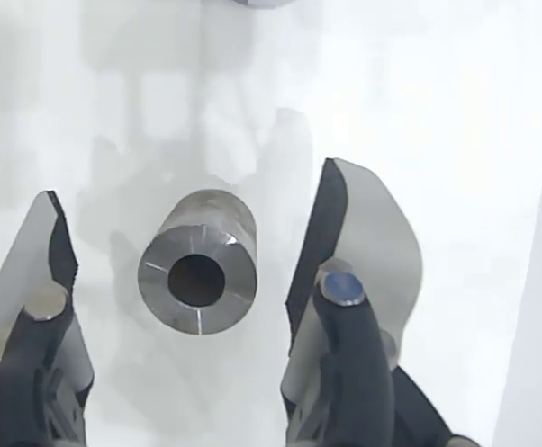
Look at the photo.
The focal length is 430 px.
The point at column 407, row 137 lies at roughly 17.9 centimetres from the camera.
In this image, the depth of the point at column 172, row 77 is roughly 16.9 centimetres.
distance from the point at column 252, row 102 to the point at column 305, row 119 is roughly 2.2 centimetres
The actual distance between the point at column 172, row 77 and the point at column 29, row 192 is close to 8.3 centimetres.
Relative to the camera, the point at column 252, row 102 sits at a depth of 17.3 centimetres.
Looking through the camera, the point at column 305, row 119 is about 17.5 centimetres away.
